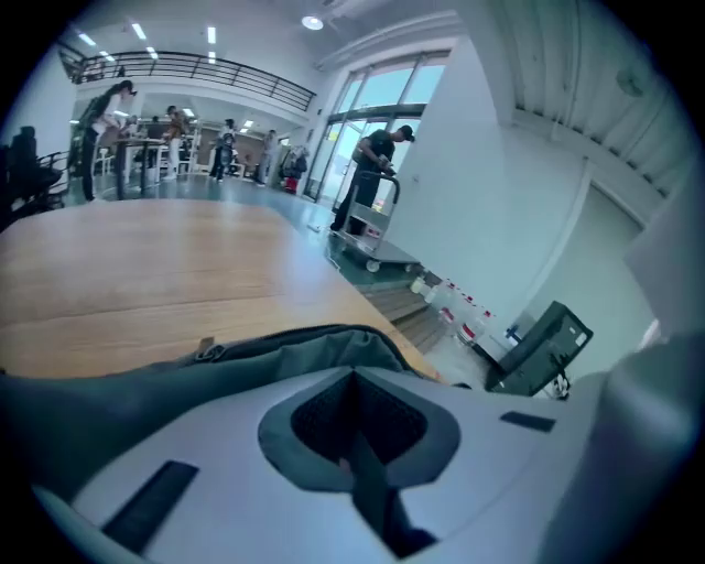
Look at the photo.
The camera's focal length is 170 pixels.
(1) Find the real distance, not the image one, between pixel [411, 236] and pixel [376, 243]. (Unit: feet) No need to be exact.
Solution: The actual distance between pixel [411, 236] and pixel [376, 243] is close to 3 ft.
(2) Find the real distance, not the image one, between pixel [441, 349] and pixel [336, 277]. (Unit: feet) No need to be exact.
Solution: The actual distance between pixel [441, 349] and pixel [336, 277] is close to 6 ft.
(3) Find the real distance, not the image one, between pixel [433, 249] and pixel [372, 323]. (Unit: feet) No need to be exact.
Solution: The actual distance between pixel [433, 249] and pixel [372, 323] is close to 7 ft.
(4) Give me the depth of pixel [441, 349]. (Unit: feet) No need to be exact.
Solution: The camera sees pixel [441, 349] at a depth of 5 ft.
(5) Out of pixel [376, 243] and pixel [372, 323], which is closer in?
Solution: Between pixel [372, 323] and pixel [376, 243], the nearer to the camera turns out to be pixel [372, 323].
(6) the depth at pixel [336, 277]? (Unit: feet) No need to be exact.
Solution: The range from the camera to pixel [336, 277] is 1 ft.
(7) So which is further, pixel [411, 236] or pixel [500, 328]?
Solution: Of pixel [411, 236] and pixel [500, 328], the one with the larger depth is pixel [411, 236].
